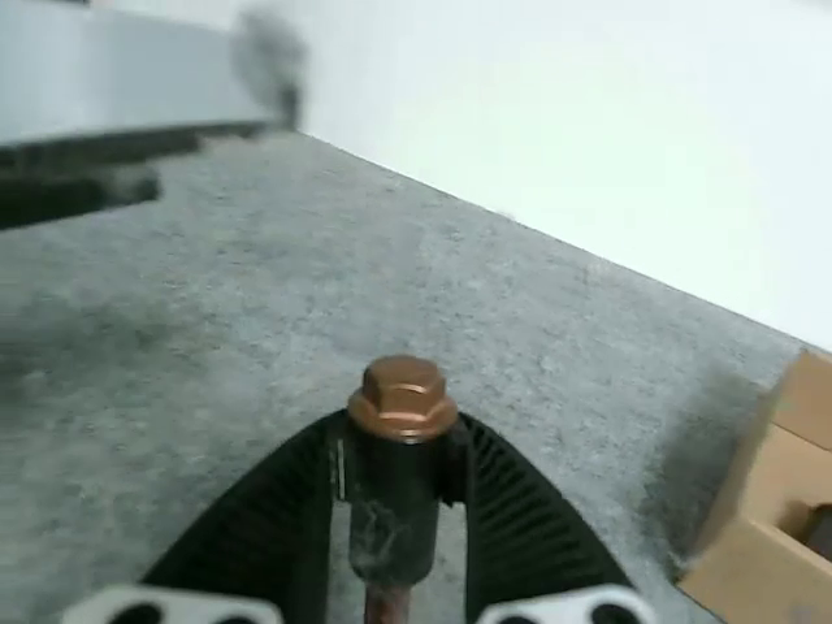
Find the true width of the copper-coloured bolt. Give it in centimeters.
2.0cm

Roughly how far is the copper-coloured bolt at (404, 395) from the black sleeve at (389, 501) in the actual scene? Give it in centimeters.
2.1cm

What's the camera's distance to the copper-coloured bolt? Give it in centimeters.
11.1cm

please estimate depth for the black sleeve
Give it in centimeters.
11.4cm

